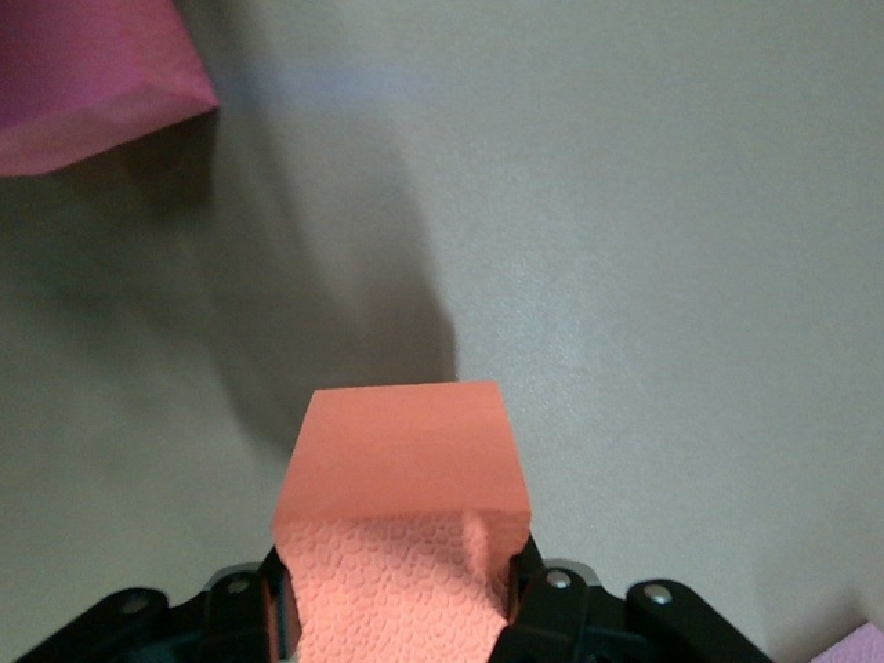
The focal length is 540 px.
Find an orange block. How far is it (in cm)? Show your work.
Pixel: (404, 517)
Edge pixels: (274, 522), (528, 522)
Span in the image = 528 - 274 = 254 px
True span ≈ 5.7 cm
Distance = focal length * true span / span in the image = 540 * 5.7 / 254 = 12.1 cm
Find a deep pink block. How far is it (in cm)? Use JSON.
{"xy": [100, 75], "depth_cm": 10.7}
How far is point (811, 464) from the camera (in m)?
0.24
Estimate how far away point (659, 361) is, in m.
0.21
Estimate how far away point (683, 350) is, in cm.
21.2
